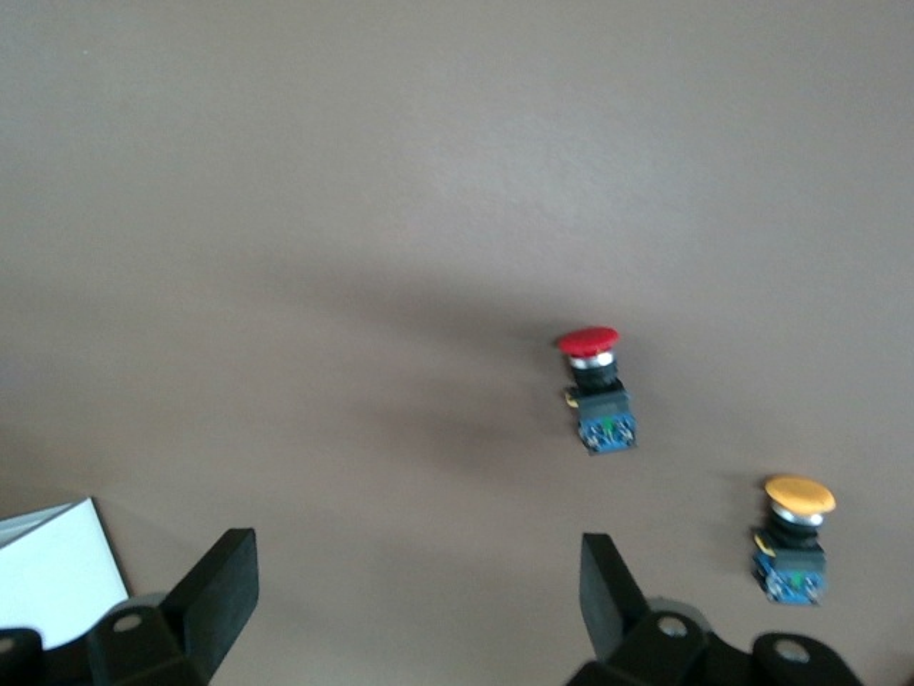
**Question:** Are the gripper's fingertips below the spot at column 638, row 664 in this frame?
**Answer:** no

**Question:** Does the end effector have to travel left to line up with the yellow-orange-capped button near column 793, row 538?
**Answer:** no

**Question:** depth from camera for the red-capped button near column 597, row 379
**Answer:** 35.2 cm

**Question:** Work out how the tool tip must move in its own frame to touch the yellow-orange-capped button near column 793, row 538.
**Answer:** right by 23.3 cm / down by 9.0 cm / forward by 18.7 cm

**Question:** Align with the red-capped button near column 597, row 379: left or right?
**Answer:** right

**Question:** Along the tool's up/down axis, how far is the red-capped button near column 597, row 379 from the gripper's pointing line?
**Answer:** up by 1.6 cm

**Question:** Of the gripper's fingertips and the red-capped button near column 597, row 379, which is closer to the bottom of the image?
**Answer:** the gripper's fingertips

